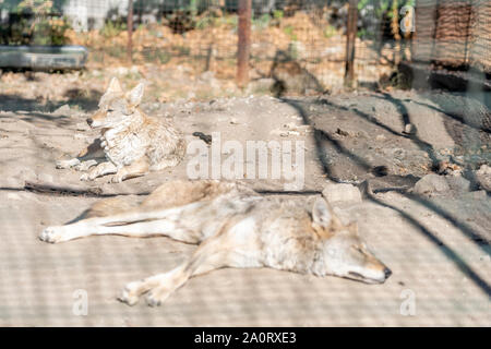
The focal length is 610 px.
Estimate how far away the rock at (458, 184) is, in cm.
545.3
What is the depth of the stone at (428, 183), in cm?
534.8
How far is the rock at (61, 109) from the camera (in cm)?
884.4
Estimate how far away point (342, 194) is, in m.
4.934
